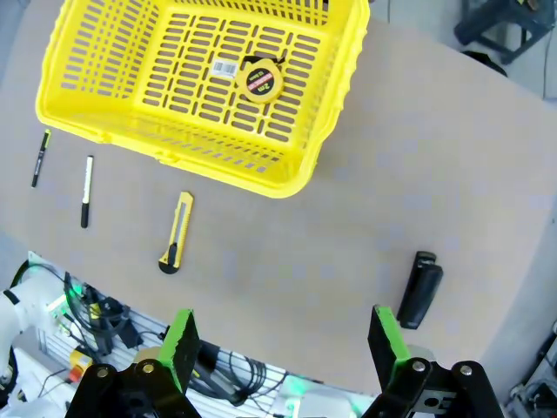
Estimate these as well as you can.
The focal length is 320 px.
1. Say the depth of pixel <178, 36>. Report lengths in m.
The depth is 0.431 metres.
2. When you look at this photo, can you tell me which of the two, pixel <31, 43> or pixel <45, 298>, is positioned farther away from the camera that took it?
It's pixel <45, 298>.
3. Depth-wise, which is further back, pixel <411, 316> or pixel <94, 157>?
The more distant is pixel <94, 157>.
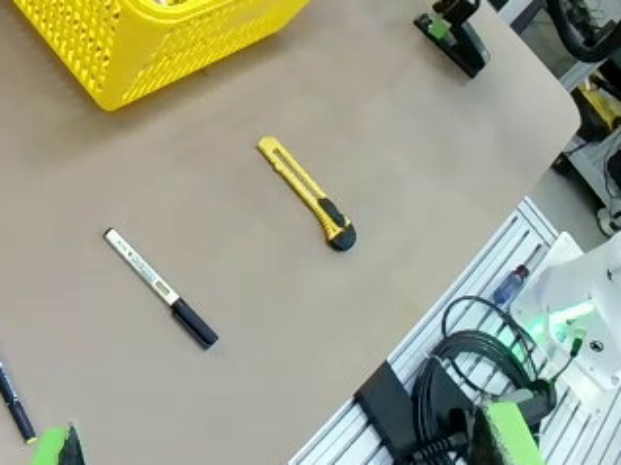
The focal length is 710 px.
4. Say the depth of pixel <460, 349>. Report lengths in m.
The depth is 0.935 metres.
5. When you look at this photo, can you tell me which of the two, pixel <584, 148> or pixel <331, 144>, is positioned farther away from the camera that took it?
It's pixel <584, 148>.
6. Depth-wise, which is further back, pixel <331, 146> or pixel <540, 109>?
The more distant is pixel <540, 109>.
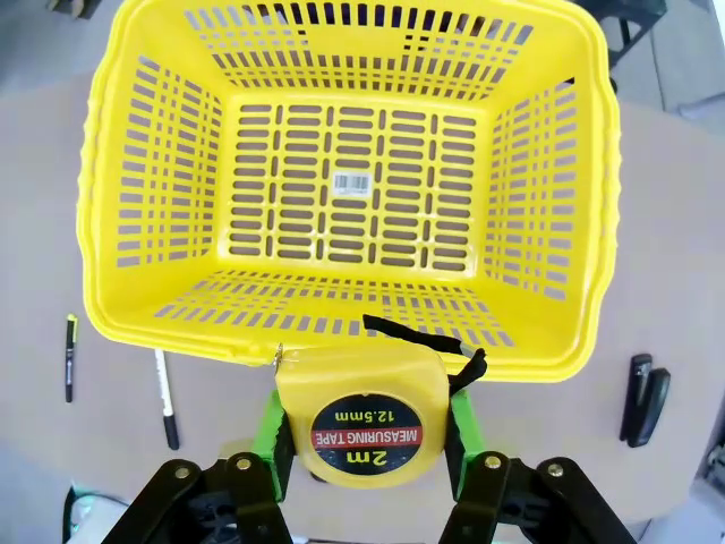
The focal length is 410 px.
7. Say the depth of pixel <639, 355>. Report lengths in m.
The depth is 0.433 metres.
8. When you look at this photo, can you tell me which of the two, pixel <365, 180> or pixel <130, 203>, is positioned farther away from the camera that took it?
It's pixel <365, 180>.
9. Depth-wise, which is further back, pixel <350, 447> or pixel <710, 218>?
The more distant is pixel <710, 218>.
